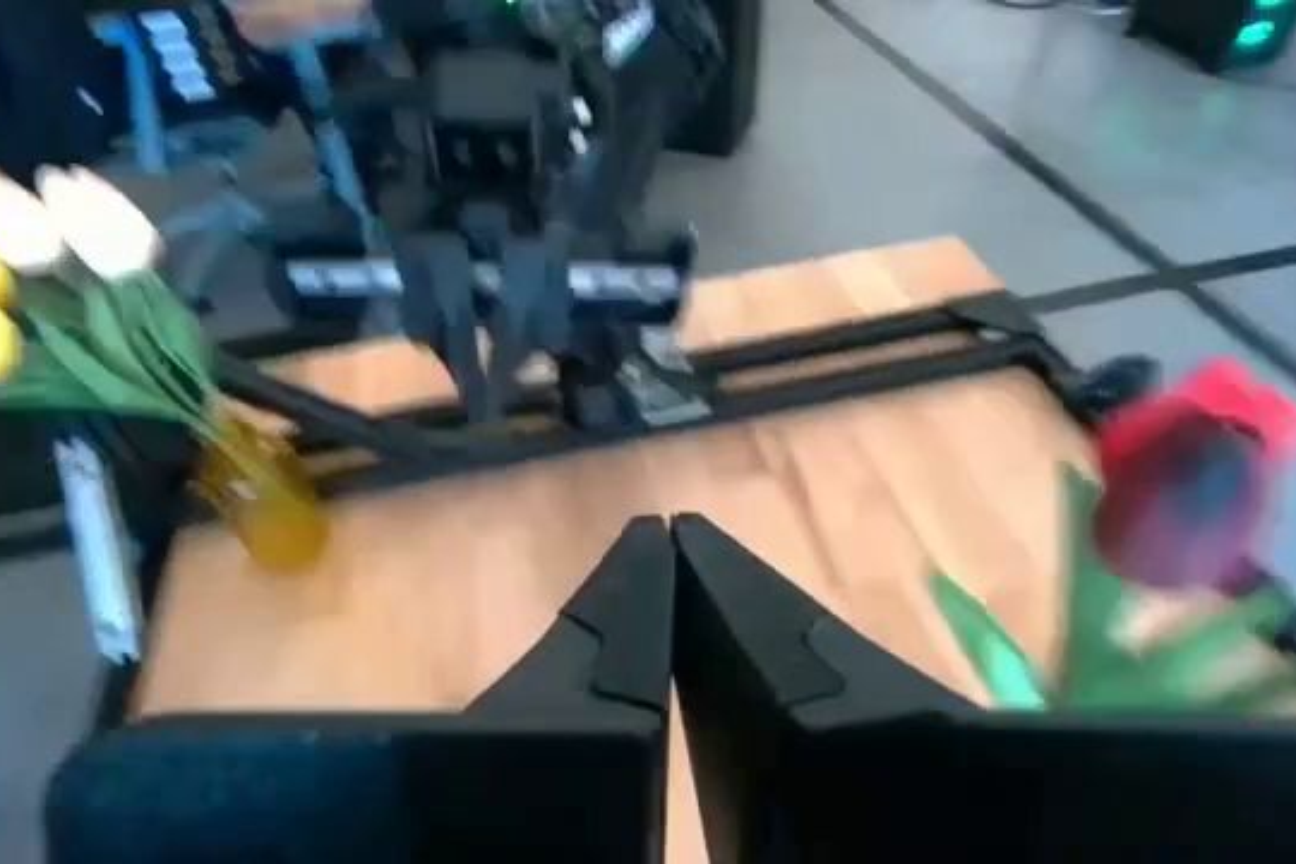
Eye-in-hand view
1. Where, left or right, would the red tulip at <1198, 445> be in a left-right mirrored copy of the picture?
left
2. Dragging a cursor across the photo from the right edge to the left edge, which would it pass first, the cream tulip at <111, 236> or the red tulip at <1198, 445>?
the red tulip
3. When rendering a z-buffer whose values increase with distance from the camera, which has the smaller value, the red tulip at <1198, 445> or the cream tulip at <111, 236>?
the red tulip
